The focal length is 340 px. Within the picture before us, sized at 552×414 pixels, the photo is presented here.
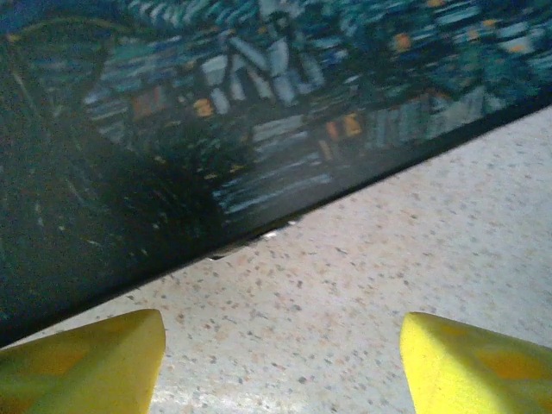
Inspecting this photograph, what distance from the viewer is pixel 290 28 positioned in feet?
0.226

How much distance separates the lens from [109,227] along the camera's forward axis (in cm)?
6.2

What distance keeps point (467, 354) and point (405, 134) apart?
48mm

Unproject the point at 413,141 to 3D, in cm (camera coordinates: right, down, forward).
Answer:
(3.2, -1.5, 7.7)

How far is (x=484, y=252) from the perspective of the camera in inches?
7.51

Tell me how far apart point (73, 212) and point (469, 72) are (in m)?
0.092

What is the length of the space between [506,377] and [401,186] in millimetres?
125

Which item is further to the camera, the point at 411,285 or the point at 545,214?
the point at 545,214

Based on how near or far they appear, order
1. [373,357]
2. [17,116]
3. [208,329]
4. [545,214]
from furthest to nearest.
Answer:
[545,214] → [373,357] → [208,329] → [17,116]

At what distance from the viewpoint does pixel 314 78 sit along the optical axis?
0.070m

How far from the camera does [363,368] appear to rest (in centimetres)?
17.3

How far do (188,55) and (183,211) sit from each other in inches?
1.18

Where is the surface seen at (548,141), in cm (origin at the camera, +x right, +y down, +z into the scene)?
(16.5, -3.9, 20.0)

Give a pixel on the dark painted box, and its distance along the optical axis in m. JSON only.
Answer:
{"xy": [172, 129], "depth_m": 0.064}

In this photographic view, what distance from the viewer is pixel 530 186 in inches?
7.79

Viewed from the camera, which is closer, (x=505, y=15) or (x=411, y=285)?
(x=505, y=15)

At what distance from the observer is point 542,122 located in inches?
7.82

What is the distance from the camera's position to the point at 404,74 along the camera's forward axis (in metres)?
0.076
